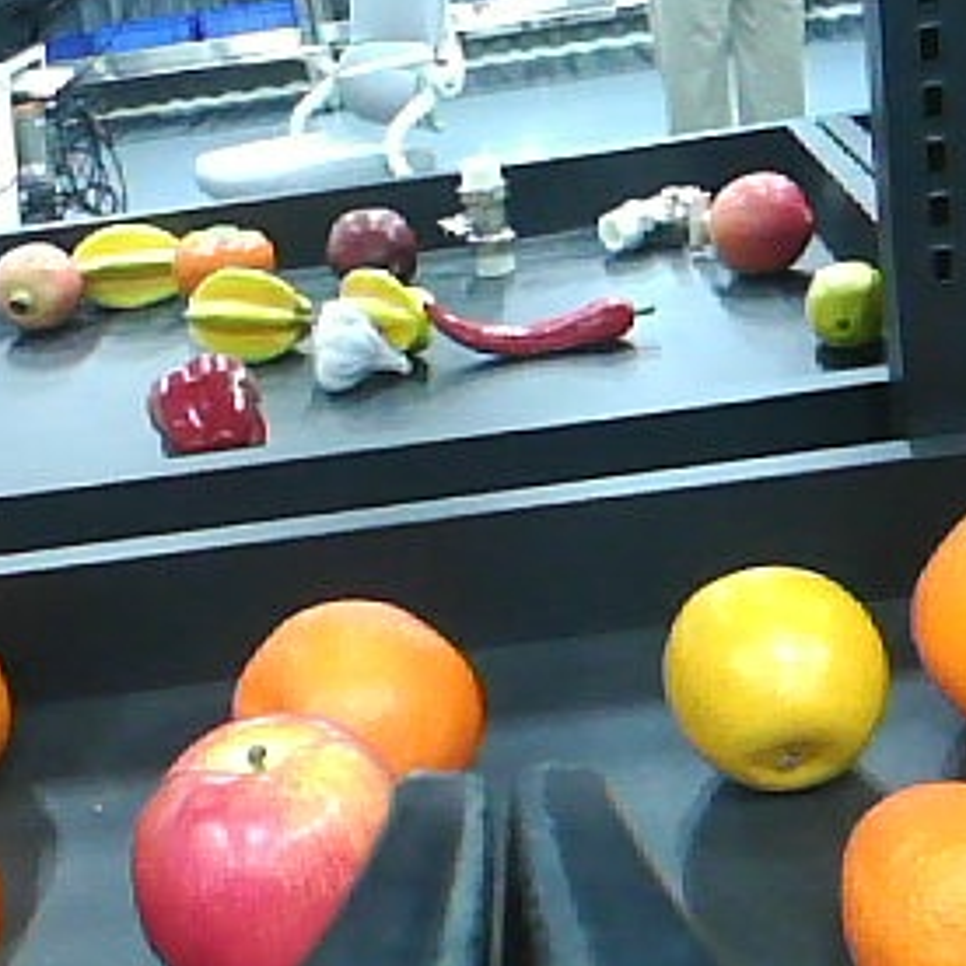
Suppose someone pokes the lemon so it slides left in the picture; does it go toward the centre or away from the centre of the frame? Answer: toward the centre
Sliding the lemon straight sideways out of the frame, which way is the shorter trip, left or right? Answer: right
